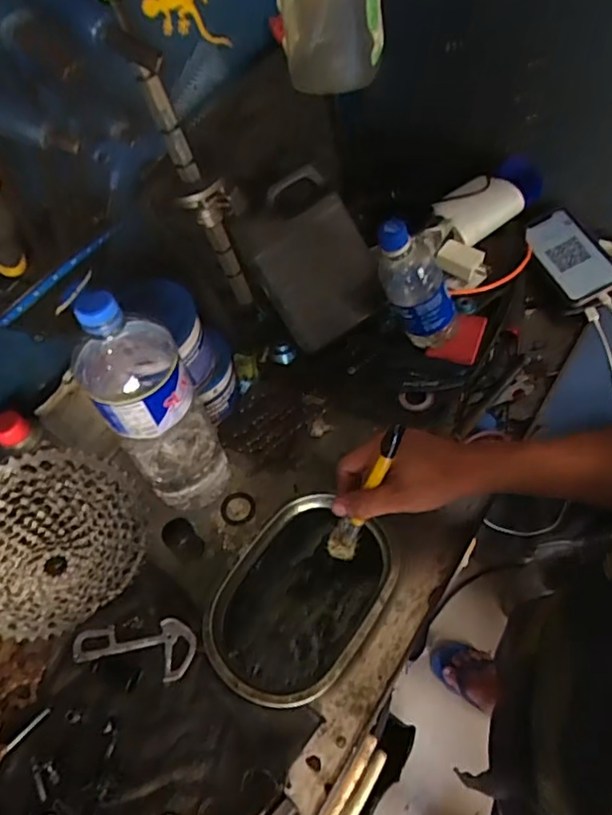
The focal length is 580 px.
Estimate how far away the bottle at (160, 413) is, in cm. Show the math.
Edges: (80, 295), (220, 497)
Physical size ≈ 24.3 cm
Size in pixels = √((220 − 80)² + (497 − 295)²) = 246 px
Depth = focal length × physical size / size in pixels = 580 × 24.3 / 246 = 57.3 cm
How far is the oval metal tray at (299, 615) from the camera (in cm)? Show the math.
Edges: (374, 522), (253, 703)
Physical size ≈ 22.5 cm
Size in pixels = √((374 − 253)² + (703 − 522)²) = 218 px
Depth = focal length × physical size / size in pixels = 580 × 22.5 / 218 = 59.9 cm
